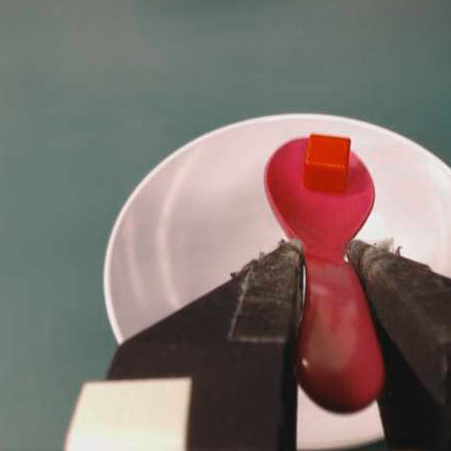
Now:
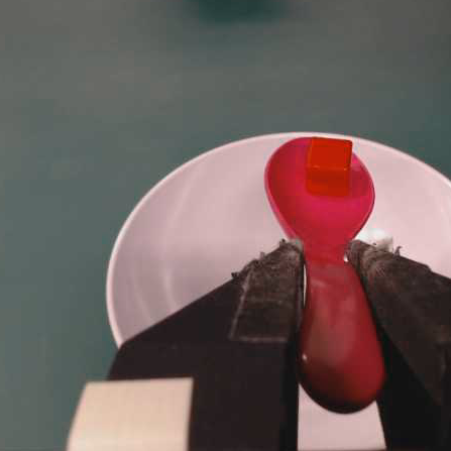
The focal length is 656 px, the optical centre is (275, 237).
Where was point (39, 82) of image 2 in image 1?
[35, 56]
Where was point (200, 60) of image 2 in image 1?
[198, 32]
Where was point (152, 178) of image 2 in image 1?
[150, 158]
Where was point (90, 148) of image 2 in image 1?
[87, 127]
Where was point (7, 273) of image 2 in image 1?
[6, 258]
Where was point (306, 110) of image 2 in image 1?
[306, 86]
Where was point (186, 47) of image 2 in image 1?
[184, 19]
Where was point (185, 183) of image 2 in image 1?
[182, 171]
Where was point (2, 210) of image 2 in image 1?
[0, 191]
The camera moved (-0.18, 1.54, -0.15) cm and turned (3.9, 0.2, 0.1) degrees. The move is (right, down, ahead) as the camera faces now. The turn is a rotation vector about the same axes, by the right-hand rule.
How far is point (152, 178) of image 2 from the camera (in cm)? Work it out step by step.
Same point in image 1: (150, 158)
Lens distortion: small
With the camera's turn undone = (150, 158) rotated by (-3.9, -0.2, -0.1) degrees = (148, 203)
Shift in y = 203 − 178 = 25 px
Pixels from centre = 203 − 237 = -34 px
Depth = (focal length × move down − pixels from centre × move ahead) ÷ shift = (656 × 1.54 − (-34) × (-0.15)) ÷ 25 = (1010.24 − 5.1) ÷ 25 = 1005.14 ÷ 25 = 40.2 cm
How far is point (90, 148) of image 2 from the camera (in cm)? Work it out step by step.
Same point in image 1: (87, 127)
Lens distortion: small
With the camera's turn undone = (87, 127) rotated by (-3.9, -0.2, -0.1) degrees = (86, 173)
Shift in y = 173 − 148 = 25 px
Pixels from centre = 173 − 237 = -64 px
Depth = (focal length × move down − pixels from centre × move ahead) ÷ shift = (656 × 1.54 − (-64) × (-0.15)) ÷ 25 = (1010.24 − 9.6) ÷ 25 = 1000.64 ÷ 25 = 40.0 cm
